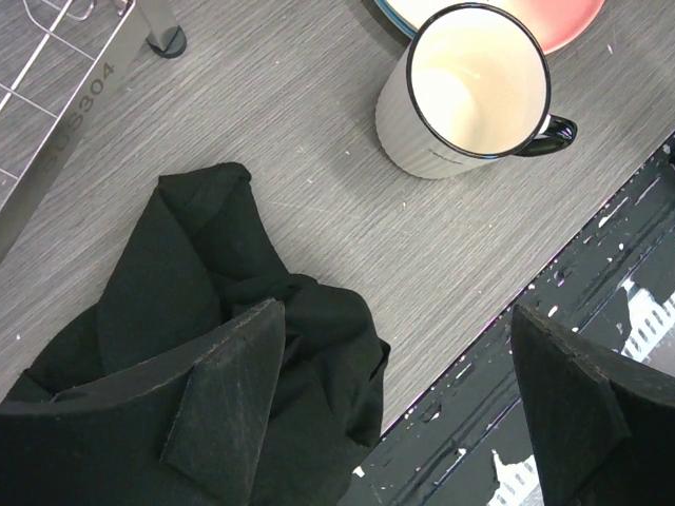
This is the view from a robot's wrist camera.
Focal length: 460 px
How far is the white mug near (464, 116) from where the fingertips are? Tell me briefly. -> 206mm.
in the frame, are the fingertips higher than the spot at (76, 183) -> No.
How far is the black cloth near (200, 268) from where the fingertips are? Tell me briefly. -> 156mm.
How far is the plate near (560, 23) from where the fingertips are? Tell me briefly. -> 298mm.
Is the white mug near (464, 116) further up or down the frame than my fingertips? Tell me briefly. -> The white mug near (464, 116) is further up in the frame.
